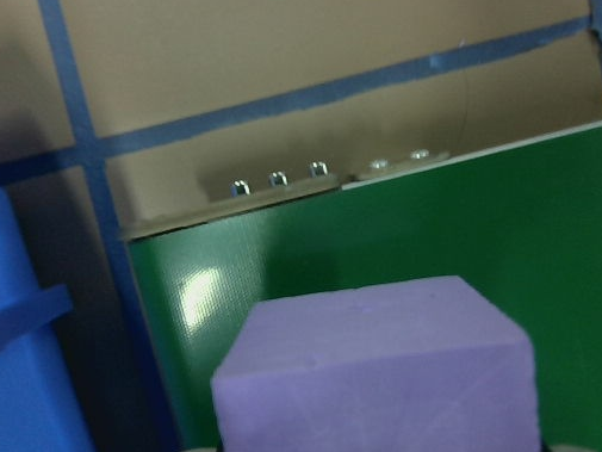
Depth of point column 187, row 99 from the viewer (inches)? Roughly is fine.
Around 10 in.
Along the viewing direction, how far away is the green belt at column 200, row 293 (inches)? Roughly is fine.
Around 7 in.
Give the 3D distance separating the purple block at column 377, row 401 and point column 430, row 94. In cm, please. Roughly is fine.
Around 17 cm.
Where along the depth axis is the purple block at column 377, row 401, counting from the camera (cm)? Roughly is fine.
Around 12 cm.
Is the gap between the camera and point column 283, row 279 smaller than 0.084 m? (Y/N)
N.
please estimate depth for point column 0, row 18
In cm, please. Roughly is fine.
Around 26 cm.
